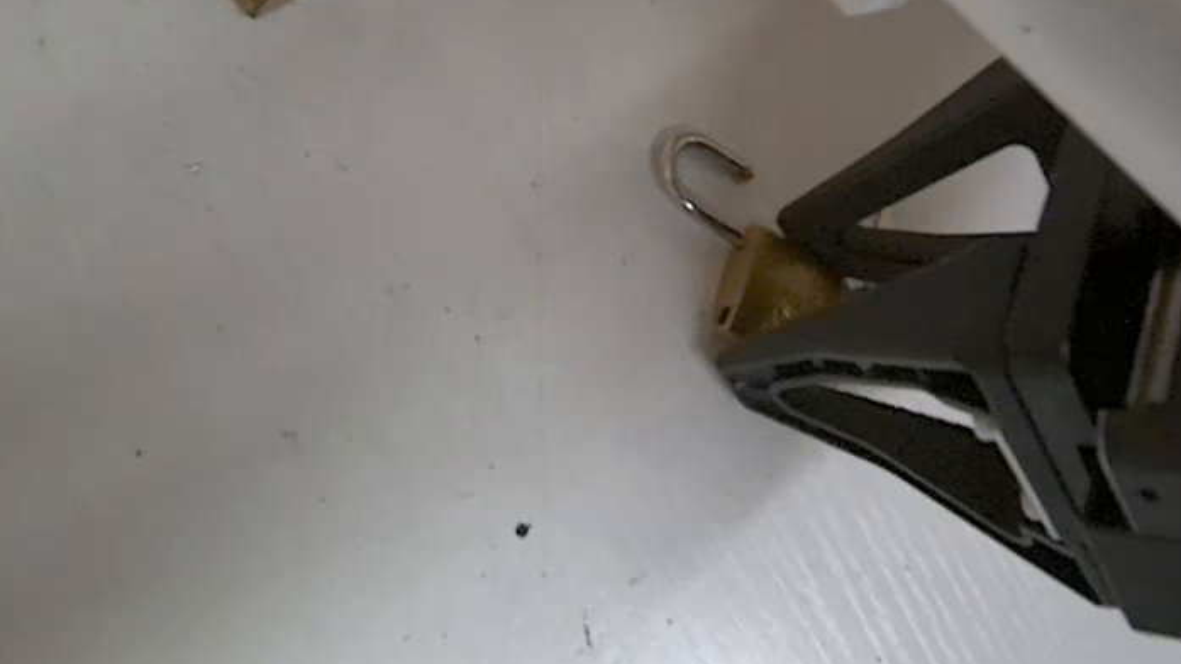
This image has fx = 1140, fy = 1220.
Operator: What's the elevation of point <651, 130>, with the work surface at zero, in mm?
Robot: Roughly 0 mm.
